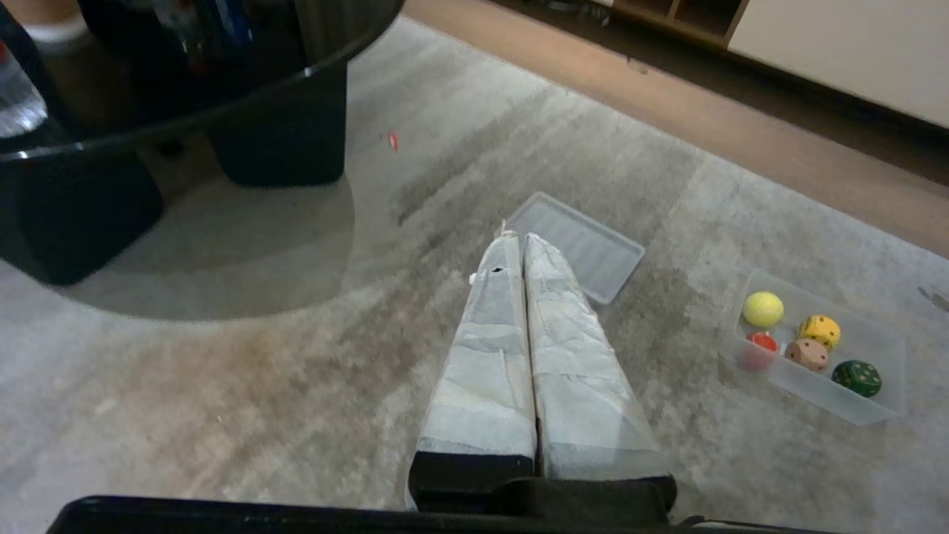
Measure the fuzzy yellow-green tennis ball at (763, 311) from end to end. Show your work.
Real span ≈ 6.7 cm
Opposite edges: (763, 291), (763, 328)
Apparent span = 328 - 291 = 37 px
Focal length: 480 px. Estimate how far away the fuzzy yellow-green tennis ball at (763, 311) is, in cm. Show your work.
Depth = focal length × real span / apparent span = 480 × 6.7 / 37 = 86.9 cm
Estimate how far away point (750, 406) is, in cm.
81.2
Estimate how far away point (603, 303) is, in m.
0.916
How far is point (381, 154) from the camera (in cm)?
114.8
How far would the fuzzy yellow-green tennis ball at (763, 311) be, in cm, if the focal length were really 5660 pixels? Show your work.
Depth = focal length × real span / apparent span = 5660 × 6.7 / 37 = 1024.9 cm
